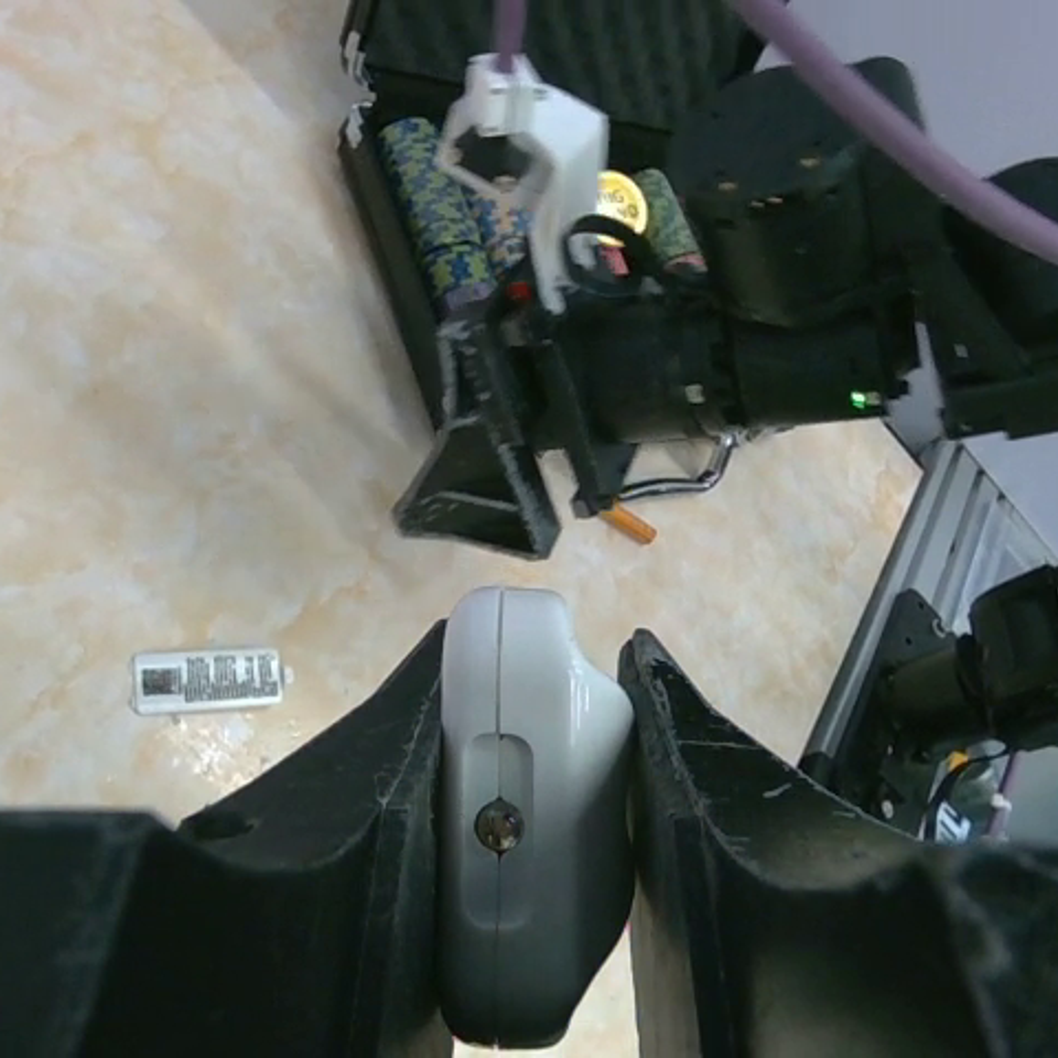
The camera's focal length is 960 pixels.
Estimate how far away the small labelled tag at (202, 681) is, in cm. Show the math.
Actual size: about 5.8 cm
Opposite edges: (134, 685), (286, 677)
Size in pixels = sqrt((286 - 134)^2 + (685 - 677)^2) = 152 px
Distance = focal length * actual size / size in pixels = 960 * 5.8 / 152 = 36.6 cm
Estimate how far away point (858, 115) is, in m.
0.24
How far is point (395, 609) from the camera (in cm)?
44.4
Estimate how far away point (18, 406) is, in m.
0.38
